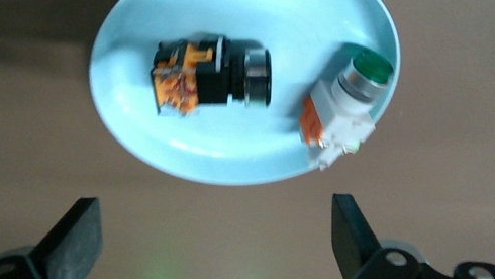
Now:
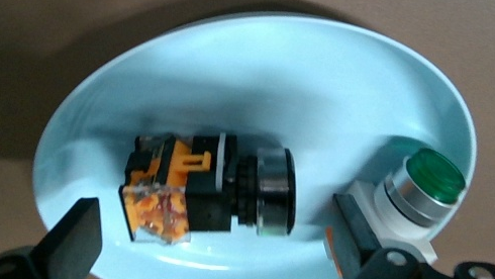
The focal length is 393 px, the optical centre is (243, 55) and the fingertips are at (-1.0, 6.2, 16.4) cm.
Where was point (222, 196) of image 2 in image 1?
[221, 76]
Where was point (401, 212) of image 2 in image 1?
[349, 94]
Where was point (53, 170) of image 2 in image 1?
[102, 66]
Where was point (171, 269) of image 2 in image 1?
[183, 153]
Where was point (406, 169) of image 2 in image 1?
[352, 64]
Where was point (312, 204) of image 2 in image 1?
[288, 101]
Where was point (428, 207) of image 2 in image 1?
[368, 88]
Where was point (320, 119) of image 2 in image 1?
[291, 29]
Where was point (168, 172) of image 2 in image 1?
[183, 62]
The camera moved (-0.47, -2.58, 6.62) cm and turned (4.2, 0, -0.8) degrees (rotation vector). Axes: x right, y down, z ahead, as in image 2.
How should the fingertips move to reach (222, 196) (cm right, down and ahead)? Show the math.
Match in image 1: (221, 76)
Lens distortion: small
Without the rotation = (221, 76) rotated by (-4.2, 0, 0.8) degrees = (220, 105)
Disparity in y = 105 - 196 = -91 px
Pixels from centre = 105 - 55 = 50 px
Depth = (focal length * move down - pixels from centre * move ahead) / disparity = (393 * (-2.58) - 50 * 6.62) / (-91) = (-1013.94 - 331) / (-91) = -1344.94 / (-91) = 14.8 cm
Right of the camera = (x - centre x) * depth / focal length = (222 - 243) * 14.8 / 393 = -0.8 cm
Down from the camera = (y - centre y) * depth / focal length = (196 - 55) * 14.8 / 393 = 5.3 cm
Offset = (right, down, depth) - fingertips = (-0.8, 5.3, 14.8) - (-1.0, 6.2, 16.4) = (0.2, -0.9, -1.6) cm
Between the fingers? maybe
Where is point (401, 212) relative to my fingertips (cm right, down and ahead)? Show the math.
Match in image 1: (349, 94)
Lens distortion: small
Without the rotation = (349, 94) rotated by (-4.2, 0, 0.8) degrees = (349, 125)
Disparity in y = 125 - 212 = -87 px
Pixels from centre = 125 - 55 = 70 px
Depth = (focal length * move down - pixels from centre * move ahead) / disparity = (393 * (-2.58) - 70 * 6.62) / (-87) = (-1013.94 - 463.4) / (-87) = -1477.34 / (-87) = 17.0 cm
Right of the camera = (x - centre x) * depth / focal length = (401 - 243) * 17.0 / 393 = 6.8 cm
Down from the camera = (y - centre y) * depth / focal length = (212 - 55) * 17.0 / 393 = 6.8 cm
Offset = (right, down, depth) - fingertips = (6.8, 6.8, 17.0) - (-1.0, 6.2, 16.4) = (7.8, 0.6, 0.6) cm
Between the fingers? no
